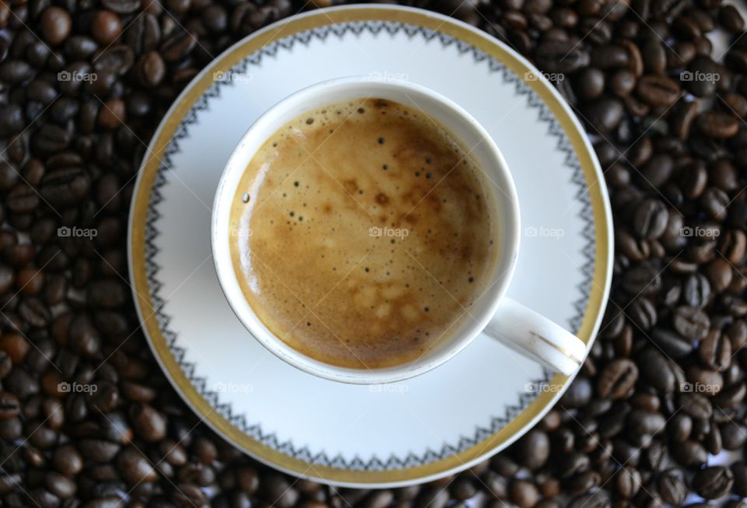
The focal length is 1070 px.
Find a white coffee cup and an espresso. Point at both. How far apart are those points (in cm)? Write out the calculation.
White coffee cup: pixel (485, 306), depth ~ 23.7 cm
Espresso: pixel (363, 234), depth ~ 25.4 cm
Difference in the image plane ~ 3.1 cm
Depth difference = 25.4 - 23.7 = 1.7 cm
Straight-line distance = sqrt(difference in the image plane**2 + depth difference**2) = sqrt(3.1**2 + 1.7**2) = 3.5 cm
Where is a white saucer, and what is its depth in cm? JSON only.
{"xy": [320, 406], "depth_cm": 26.6}
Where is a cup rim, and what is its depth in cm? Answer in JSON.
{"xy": [315, 363], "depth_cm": 24.5}
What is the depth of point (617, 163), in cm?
28.9
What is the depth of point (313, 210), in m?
0.254
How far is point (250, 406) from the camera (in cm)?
26.4
